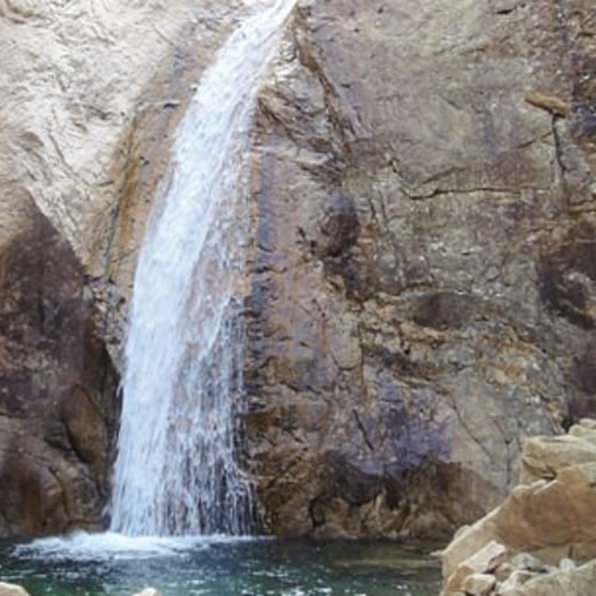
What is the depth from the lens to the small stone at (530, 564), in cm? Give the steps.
Opposite edges: (510, 562), (549, 569)
Real span across the line of sight ≈ 30.7 cm
Apparent span = √((549 − 510)² + (569 − 562)²) = 40 px
Focal length ≈ 1070 px
Depth = focal length × real span / apparent span = 1070 × 30.7 / 40 = 821.2 cm
